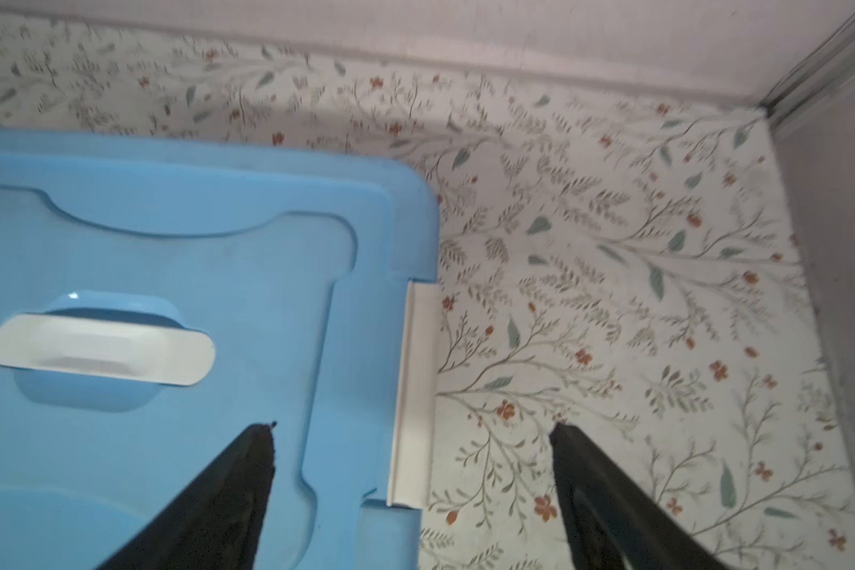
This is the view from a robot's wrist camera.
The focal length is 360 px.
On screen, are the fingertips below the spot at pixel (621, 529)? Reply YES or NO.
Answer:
NO
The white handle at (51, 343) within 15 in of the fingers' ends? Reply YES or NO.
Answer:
YES
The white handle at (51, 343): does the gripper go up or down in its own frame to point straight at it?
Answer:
down
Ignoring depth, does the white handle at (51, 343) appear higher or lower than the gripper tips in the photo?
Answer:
higher
